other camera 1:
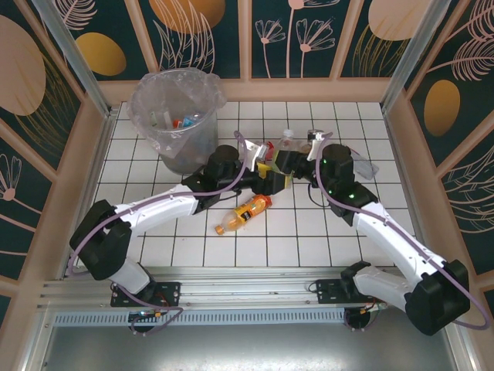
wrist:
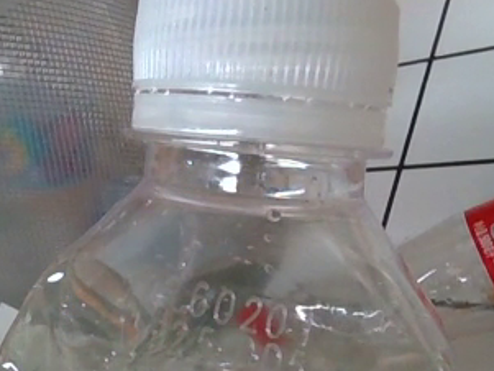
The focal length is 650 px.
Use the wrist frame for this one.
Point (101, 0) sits 319mm from the camera.
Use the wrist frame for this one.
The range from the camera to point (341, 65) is 91mm.
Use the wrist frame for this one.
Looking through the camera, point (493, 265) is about 308mm away.
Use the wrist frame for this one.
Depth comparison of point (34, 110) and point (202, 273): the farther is point (34, 110).
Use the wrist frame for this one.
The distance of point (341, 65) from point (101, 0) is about 255mm.
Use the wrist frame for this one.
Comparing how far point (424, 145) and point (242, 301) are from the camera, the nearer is point (242, 301).
